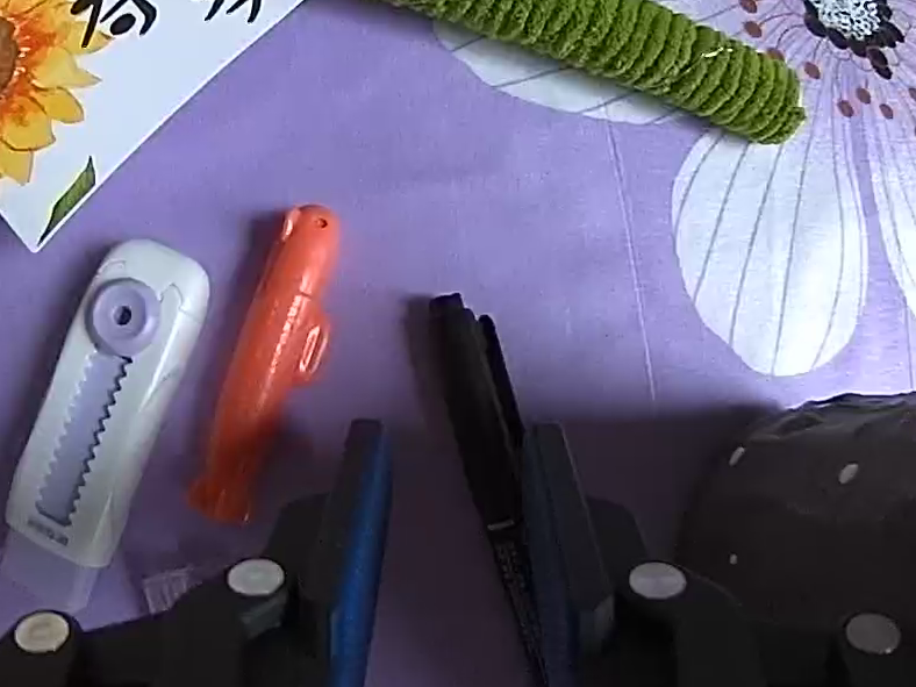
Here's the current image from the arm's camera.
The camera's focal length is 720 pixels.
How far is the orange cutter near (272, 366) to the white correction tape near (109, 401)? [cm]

Approximately 3.4 centimetres.

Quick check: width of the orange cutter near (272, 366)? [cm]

Approximately 1.7 centimetres.

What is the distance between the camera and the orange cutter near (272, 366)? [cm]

Approximately 13.5 centimetres.

